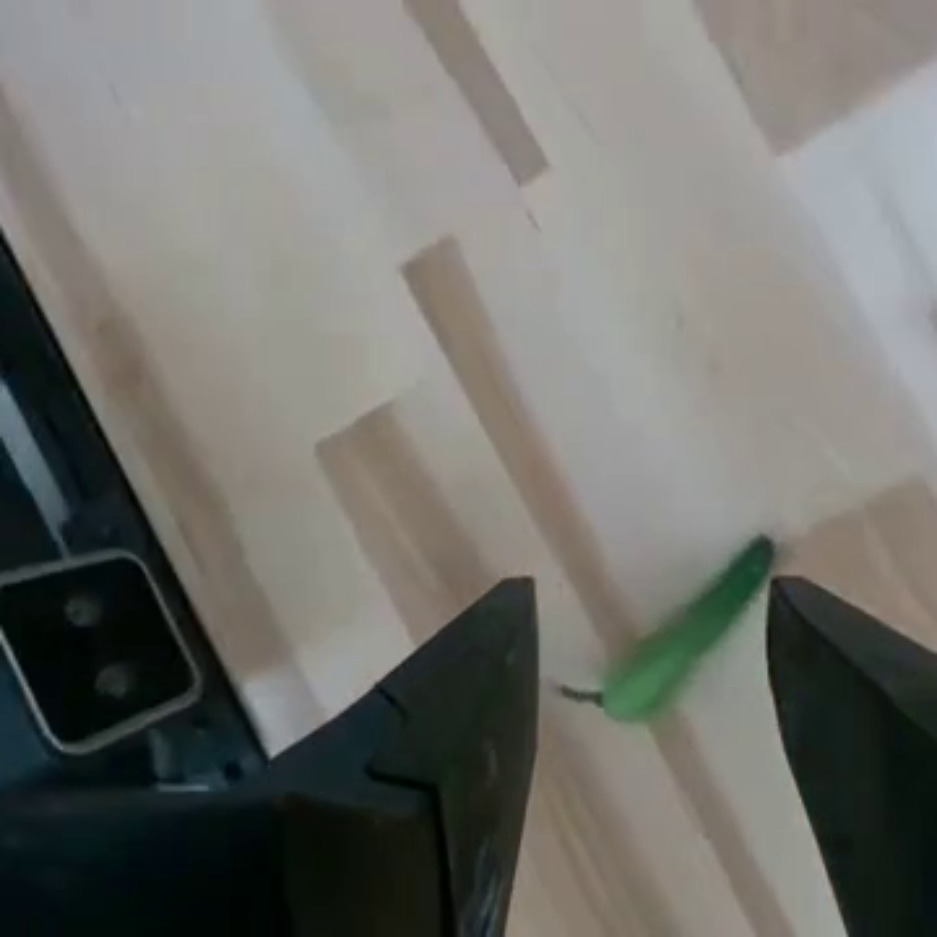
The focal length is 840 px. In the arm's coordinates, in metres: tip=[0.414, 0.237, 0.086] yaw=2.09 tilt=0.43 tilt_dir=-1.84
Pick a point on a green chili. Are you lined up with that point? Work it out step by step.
Green chili: pixel (680, 638)
Going straight down, the gripper lands at: (738, 540)
Gap right in the picture ≈ -0.012 m
Gap up in the picture ≈ -0.022 m
Picture right, in the arm's axes = (cos(yaw), sin(yaw)) = (cos(2.09), sin(2.09)) = (-0.496, 0.868)
Picture up, in the arm's axes = (-sin(yaw), cos(yaw)) = (-0.868, -0.496)
Move = gap right × picture right + gap up × picture up = -0.012 × (-0.496, 0.868) + (-0.022) × (-0.868, -0.496) = (0.025, 0.000) m
Target = tip + move = (0.414, 0.237) + (0.025, 0.000) = (0.439, 0.237) m
Distance to move = √(0.025² + 0.000²) = 0.025 m
Lined up (within 0.02 m)? 0.025 ≥ 0.02, so no
